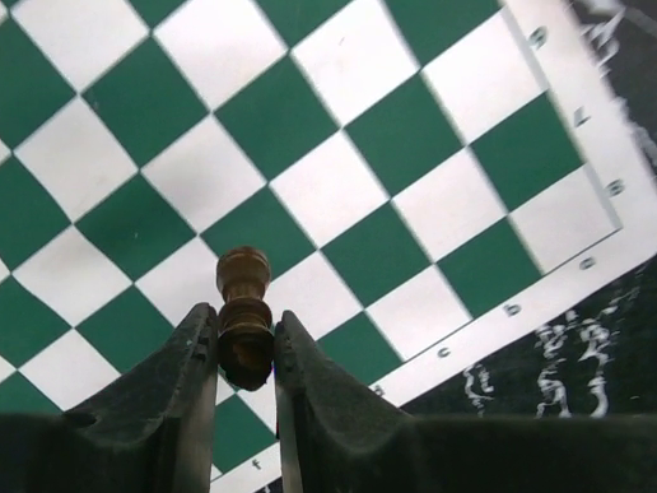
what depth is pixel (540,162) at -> 0.241 meters
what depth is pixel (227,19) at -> 0.201 meters
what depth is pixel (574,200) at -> 0.250 meters
